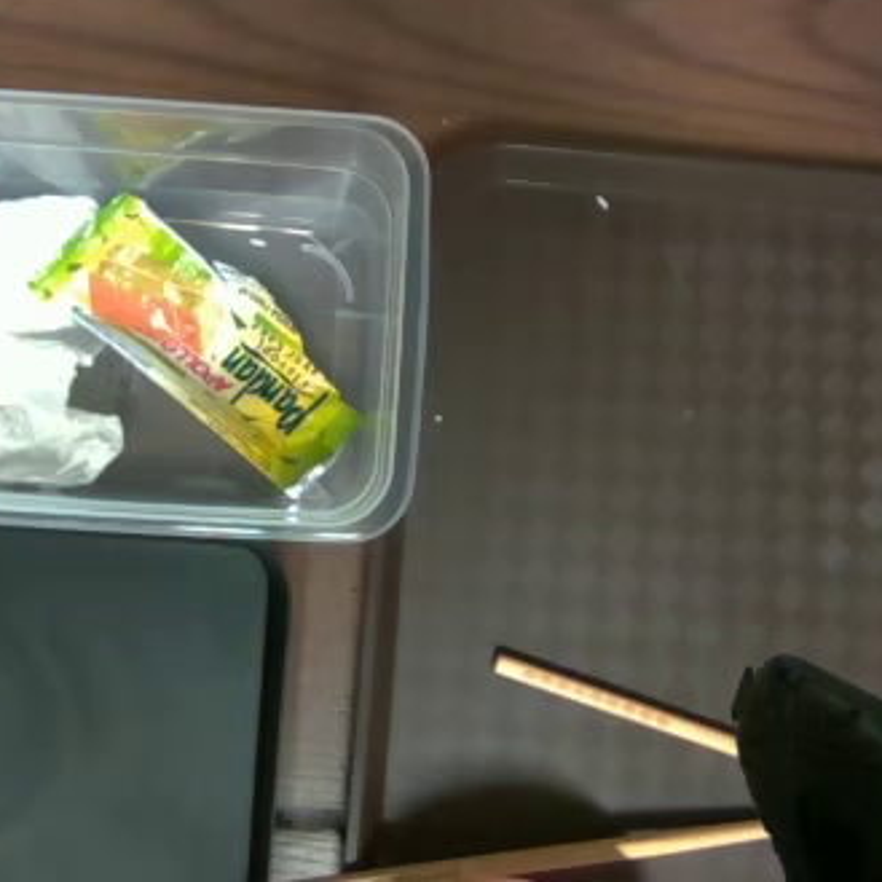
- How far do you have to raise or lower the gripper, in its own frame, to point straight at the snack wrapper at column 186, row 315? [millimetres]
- Shift 50 mm down.
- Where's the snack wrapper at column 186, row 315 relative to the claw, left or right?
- The snack wrapper at column 186, row 315? left.
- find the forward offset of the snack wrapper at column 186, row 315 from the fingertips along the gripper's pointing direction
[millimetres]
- About 257 mm.
